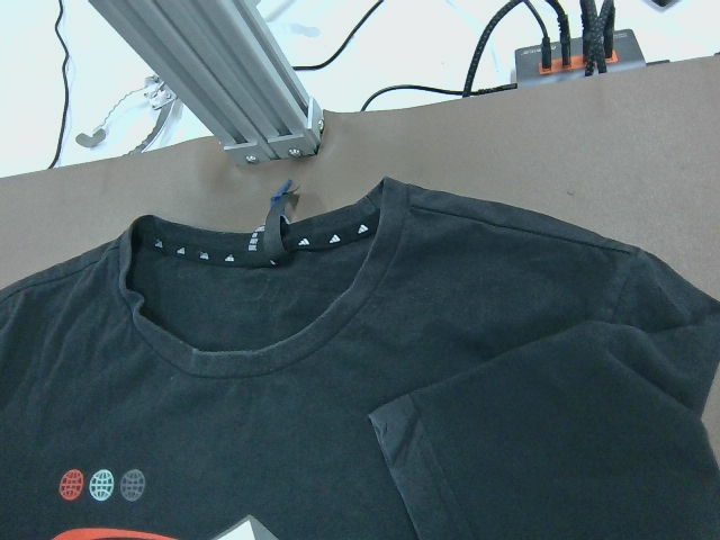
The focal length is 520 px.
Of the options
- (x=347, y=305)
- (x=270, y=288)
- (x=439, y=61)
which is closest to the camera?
(x=347, y=305)

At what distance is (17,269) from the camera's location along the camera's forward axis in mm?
411

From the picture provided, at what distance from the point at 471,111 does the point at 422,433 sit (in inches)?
8.04

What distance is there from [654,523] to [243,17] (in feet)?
1.01

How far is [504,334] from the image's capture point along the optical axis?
0.28m

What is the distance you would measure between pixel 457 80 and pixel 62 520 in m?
0.45

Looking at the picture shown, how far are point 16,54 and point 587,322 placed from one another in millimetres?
813

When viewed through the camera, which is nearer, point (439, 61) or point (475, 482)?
point (475, 482)

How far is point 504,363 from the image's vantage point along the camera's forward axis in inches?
10.49

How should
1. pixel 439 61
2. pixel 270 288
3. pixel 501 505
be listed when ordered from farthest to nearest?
pixel 439 61
pixel 270 288
pixel 501 505

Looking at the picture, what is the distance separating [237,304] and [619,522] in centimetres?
23.9

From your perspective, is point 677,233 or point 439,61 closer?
point 677,233

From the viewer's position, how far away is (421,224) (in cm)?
31.0

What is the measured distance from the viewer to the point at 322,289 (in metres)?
0.32

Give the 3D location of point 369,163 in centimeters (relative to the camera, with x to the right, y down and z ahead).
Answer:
(0.5, -7.0, 34.6)

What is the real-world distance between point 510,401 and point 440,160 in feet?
0.51

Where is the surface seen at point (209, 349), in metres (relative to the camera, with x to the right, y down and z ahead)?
(-0.096, 0.051, 0.329)

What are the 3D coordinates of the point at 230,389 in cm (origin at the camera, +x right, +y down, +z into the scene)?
(-7.9, 7.3, 31.3)

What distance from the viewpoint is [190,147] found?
1.301 feet

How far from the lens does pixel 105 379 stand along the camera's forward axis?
13.47 inches

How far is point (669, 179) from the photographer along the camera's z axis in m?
0.29

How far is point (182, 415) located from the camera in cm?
31.7
